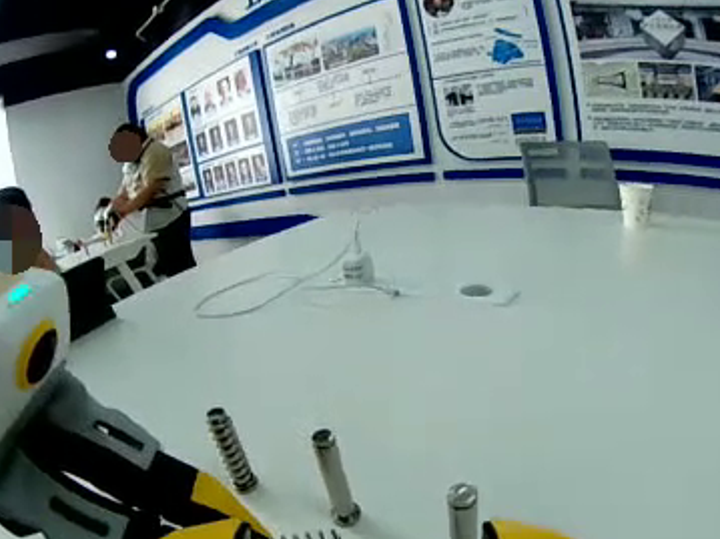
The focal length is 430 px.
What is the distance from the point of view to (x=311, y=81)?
264.7 cm

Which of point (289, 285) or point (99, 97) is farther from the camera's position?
point (99, 97)

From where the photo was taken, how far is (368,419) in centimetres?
28.6

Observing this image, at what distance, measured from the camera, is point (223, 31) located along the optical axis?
9.665 feet

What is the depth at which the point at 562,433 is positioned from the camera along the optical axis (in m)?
0.23

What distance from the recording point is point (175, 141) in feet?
12.45

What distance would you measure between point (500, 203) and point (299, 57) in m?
1.66

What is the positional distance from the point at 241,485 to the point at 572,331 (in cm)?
31.2

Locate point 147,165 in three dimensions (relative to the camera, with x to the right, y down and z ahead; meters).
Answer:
(-1.252, -0.654, 2.235)

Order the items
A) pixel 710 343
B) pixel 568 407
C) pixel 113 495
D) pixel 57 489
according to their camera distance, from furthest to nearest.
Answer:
1. pixel 710 343
2. pixel 568 407
3. pixel 113 495
4. pixel 57 489

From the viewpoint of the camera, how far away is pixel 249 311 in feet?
1.85

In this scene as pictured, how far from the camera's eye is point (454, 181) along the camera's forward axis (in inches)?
91.73

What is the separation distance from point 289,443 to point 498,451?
142 mm

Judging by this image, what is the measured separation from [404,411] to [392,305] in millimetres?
214

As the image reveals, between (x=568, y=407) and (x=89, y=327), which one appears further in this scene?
(x=89, y=327)

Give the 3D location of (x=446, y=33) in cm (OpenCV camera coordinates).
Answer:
(45.4, -131.0, 201.7)

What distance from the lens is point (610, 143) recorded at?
1.73m

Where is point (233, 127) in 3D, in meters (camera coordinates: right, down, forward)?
(-1.027, -1.192, 3.231)

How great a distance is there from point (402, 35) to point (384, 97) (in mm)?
406

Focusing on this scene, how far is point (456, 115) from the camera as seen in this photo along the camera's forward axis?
85.57 inches

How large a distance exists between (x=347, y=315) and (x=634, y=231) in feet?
1.86

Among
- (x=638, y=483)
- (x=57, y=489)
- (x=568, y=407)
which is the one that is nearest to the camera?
(x=57, y=489)
